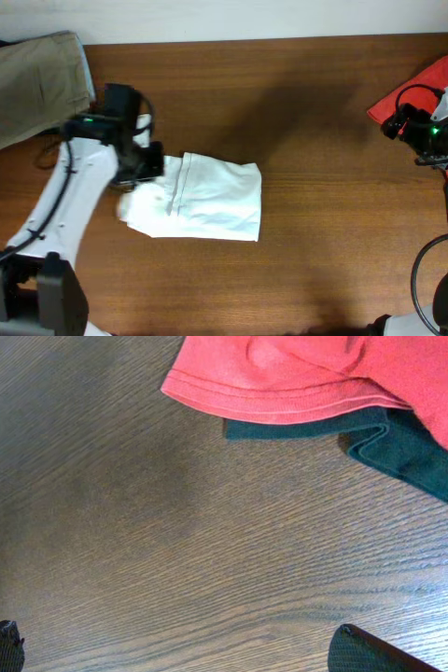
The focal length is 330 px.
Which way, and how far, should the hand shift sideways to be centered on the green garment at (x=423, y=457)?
My estimate is 5.3 inches to the right.

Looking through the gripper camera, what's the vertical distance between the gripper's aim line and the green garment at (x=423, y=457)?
Around 1.1 inches up, I think.

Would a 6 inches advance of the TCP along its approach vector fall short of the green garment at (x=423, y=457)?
No.

